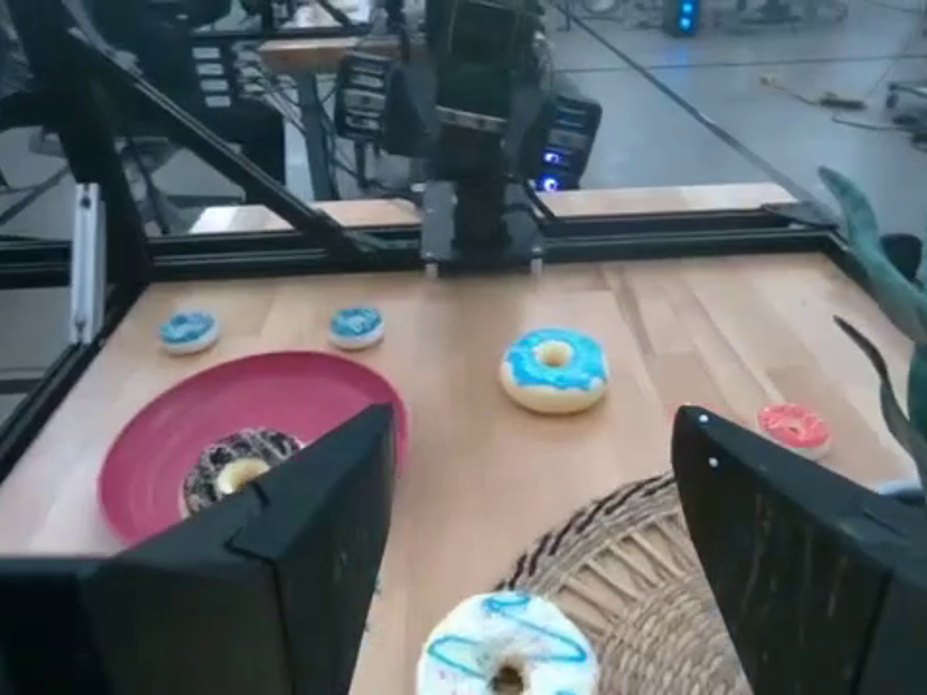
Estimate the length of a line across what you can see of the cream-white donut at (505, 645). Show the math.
True size ≈ 7.5 cm
Opposite edges: (427, 642), (588, 642)
Size in pixels = 588 − 427 = 161 px
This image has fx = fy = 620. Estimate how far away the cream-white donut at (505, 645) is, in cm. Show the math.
Depth = focal length × true size / size in pixels = 620 × 7.5 / 161 = 28.9 cm
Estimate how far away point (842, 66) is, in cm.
439.4
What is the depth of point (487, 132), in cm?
44.1
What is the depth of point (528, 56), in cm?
43.8
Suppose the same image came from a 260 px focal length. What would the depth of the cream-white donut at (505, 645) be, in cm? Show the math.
Depth = focal length × true size / size in pixels = 260 × 7.5 / 161 = 12.1 cm
